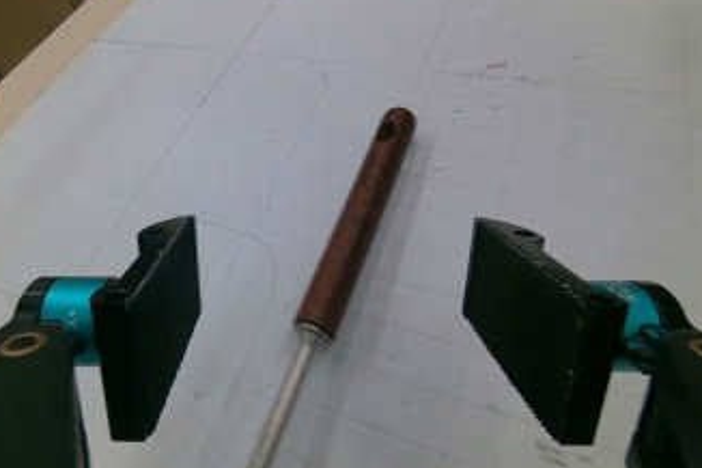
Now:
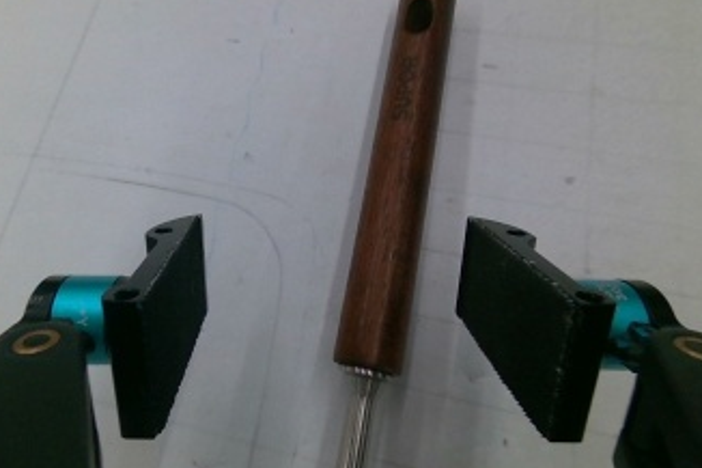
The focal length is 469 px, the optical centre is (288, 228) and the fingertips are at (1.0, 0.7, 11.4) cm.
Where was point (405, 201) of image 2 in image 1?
[357, 235]
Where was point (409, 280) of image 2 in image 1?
[350, 280]
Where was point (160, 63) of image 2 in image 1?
[225, 150]
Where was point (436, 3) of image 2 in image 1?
[398, 125]
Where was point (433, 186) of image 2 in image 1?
[382, 235]
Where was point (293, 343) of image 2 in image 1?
[275, 325]
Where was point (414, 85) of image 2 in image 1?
[374, 169]
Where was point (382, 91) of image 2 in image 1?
[357, 175]
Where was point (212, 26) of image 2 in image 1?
[262, 132]
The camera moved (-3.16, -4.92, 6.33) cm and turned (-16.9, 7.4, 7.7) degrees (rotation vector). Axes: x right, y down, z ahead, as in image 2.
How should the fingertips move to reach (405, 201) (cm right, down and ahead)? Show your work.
Match in image 1: (357, 235)
Lens distortion: small
With the camera's turn undone = (357, 235) rotated by (16.9, -7.4, -7.7) degrees = (288, 88)
Parallax in x = 288 − 405 = -117 px
Pixels from centre = 288 − 288 = 0 px
Depth = (focal length × move right − pixels from centre × move ahead) ÷ parallax = (469 × (-3.16) − 0 × 6.33) ÷ (-117) = (-1482.04 − 0) ÷ (-117) = -1482.04 ÷ (-117) = 12.7 cm
Right of the camera = (x − centre x) × depth ÷ focal length = (405 − 288) × 12.7 ÷ 469 = 3.2 cm
Down from the camera = (y − centre y) × depth ÷ focal length = (201 − 228) × 12.7 ÷ 469 = -0.7 cm
Offset = (right, down, depth) − fingertips = (3.2, -0.7, 12.7) − (1.0, 0.7, 11.4) = (2.2, -1.4, 1.3) cm
Would closing now pinch that exact spot? no
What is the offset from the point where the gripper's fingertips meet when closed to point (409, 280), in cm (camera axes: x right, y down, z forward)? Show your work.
Match in image 1: (350, 280)
Lens distortion: small
With the camera's turn undone = (350, 280) rotated by (16.9, -7.4, -7.7) degrees = (286, 136)
Parallax in y = 136 − 280 = -144 px
Pixels from centre = 136 − 228 = -92 px
Depth = (focal length × move down − pixels from centre × move ahead) ÷ parallax = (469 × (-4.92) − (-92) × 6.33) ÷ (-144) = (-2307.48 − (-582.36)) ÷ (-144) = -1725.12 ÷ (-144) = 12.0 cm
Right of the camera = (x − centre x) × depth ÷ focal length = (409 − 288) × 12.0 ÷ 469 = 3.1 cm
Down from the camera = (y − centre y) × depth ÷ focal length = (280 − 228) × 12.0 ÷ 469 = 1.3 cm
Offset = (right, down, depth) − fingertips = (3.1, 1.3, 12.0) − (1.0, 0.7, 11.4) = (2.1, 0.6, 0.6) cm
Would closing now pinch that exact spot? maybe
